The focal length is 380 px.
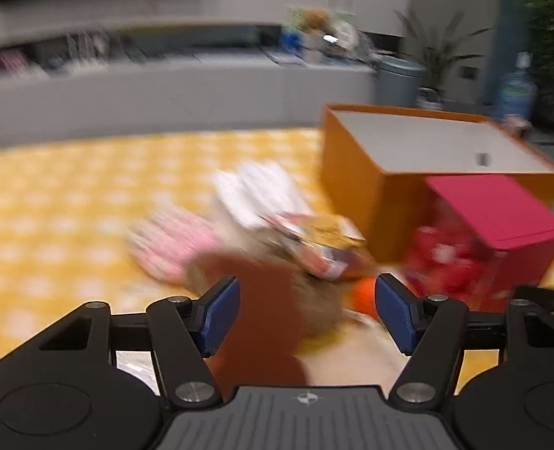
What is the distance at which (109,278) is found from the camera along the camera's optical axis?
0.359 meters

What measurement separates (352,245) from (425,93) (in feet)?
6.066

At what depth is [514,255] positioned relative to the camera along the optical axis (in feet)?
0.854

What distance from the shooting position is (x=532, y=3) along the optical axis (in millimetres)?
1790

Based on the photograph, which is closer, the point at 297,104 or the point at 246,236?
the point at 246,236

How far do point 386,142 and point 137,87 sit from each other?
1456mm

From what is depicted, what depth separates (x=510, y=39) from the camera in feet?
6.633

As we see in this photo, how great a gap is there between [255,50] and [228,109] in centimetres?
39.8

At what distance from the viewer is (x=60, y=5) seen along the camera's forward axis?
146.8 cm

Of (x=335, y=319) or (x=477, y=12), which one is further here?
(x=477, y=12)

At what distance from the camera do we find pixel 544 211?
30.0 centimetres

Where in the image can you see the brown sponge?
(263, 310)

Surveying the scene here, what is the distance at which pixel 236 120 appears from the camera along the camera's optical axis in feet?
6.000

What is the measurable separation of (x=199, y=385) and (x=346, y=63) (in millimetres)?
2040

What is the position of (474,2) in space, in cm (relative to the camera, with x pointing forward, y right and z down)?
(186.3, 125.2, -141.5)

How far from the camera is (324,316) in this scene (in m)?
0.301

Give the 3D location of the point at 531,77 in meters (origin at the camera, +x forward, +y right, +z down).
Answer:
(2.127, 1.848, -1.049)
